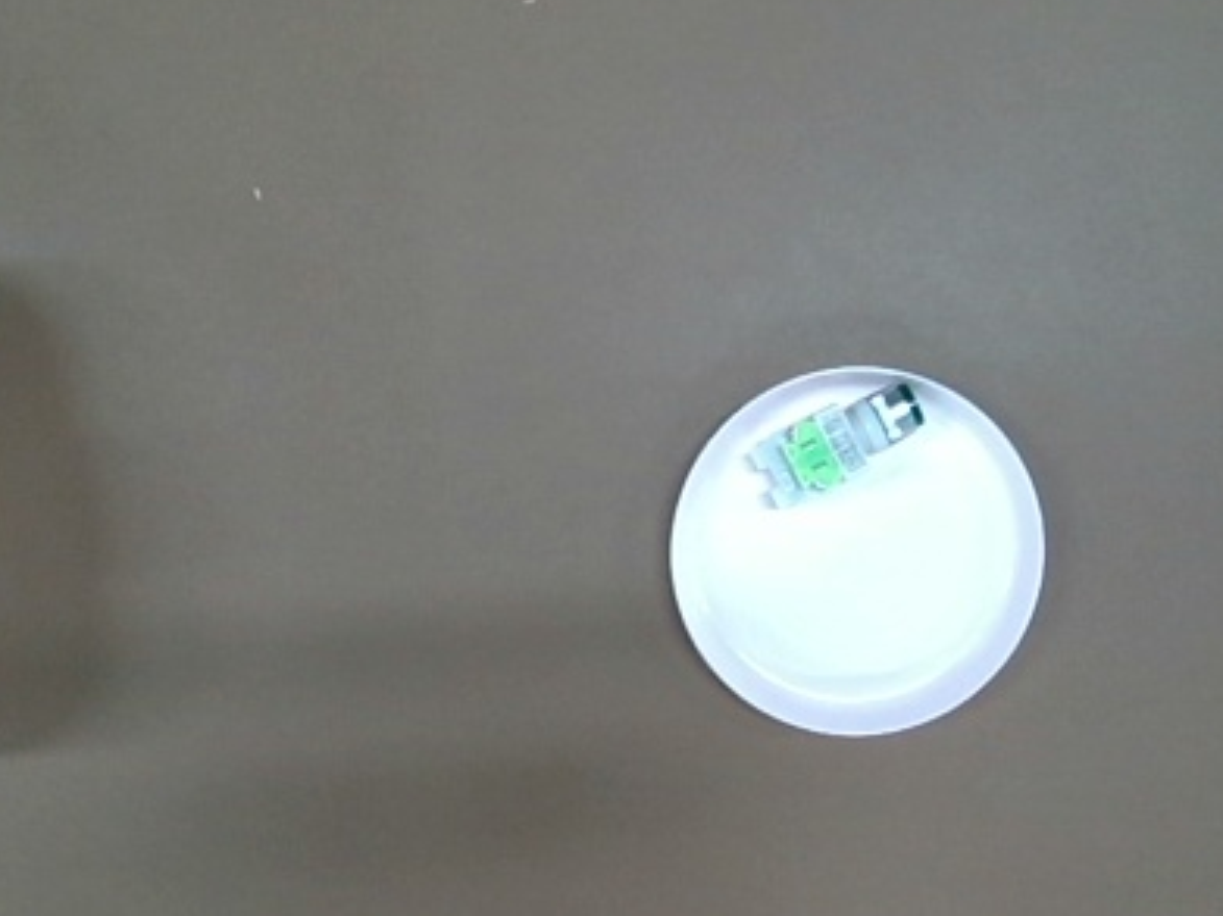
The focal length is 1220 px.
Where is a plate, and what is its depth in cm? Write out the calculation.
Position in the image: (855, 611)
Edge pixels: (670, 550), (1043, 550)
Size in the image = 1043 - 670 = 373 px
True size: about 18.7 cm
Distance from the camera = focal length * true size / size in the image = 1220 * 18.7 / 373 = 61.2 cm
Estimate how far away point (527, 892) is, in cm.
64.6
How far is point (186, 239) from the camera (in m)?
0.617
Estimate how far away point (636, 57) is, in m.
0.599
